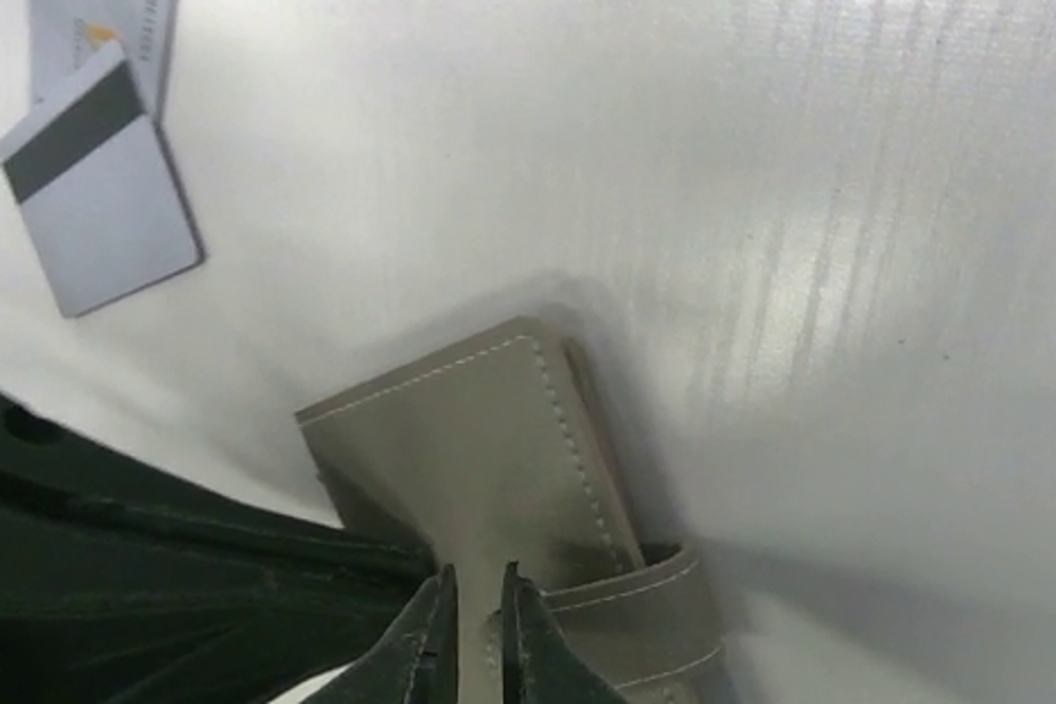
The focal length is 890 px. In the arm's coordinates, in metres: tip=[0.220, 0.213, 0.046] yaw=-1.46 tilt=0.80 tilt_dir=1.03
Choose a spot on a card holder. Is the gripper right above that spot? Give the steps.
Card holder: at (472, 452)
Where the gripper would land: (542, 556)
Gap right in the picture ≈ -0.015 m
Gap up in the picture ≈ 0.017 m
Picture right, in the arm's axes = (cos(yaw), sin(yaw)) = (cos(-1.46), sin(-1.46)) = (0.111, -0.994)
Picture up, in the arm's axes = (-sin(yaw), cos(yaw)) = (0.994, 0.111)
Move = gap right × picture right + gap up × picture up = -0.015 × (0.111, -0.994) + 0.017 × (0.994, 0.111) = (0.015, 0.017) m
Target = tip + move = (0.220, 0.213) + (0.015, 0.017) = (0.235, 0.230) m
Distance to move = √(0.015² + 0.017²) = 0.023 m
Lined up (within 0.02 m)? 0.023 ≥ 0.02, so no
